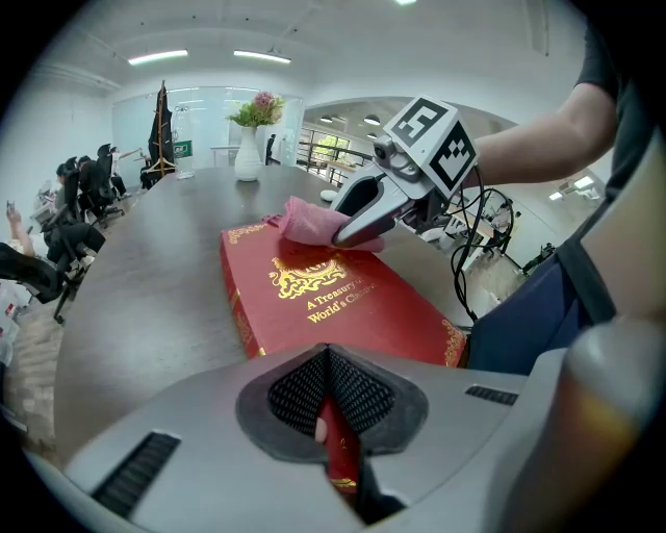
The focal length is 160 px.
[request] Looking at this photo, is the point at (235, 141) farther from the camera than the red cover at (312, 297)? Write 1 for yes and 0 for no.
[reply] 1
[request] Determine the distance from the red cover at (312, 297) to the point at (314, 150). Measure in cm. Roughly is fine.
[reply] 565 cm
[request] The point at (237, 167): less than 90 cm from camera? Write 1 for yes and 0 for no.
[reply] 1
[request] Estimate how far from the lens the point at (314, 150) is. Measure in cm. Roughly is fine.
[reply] 436 cm
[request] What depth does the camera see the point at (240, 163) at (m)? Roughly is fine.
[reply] 0.47 m
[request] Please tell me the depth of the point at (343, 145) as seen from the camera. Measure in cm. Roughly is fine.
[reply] 448 cm
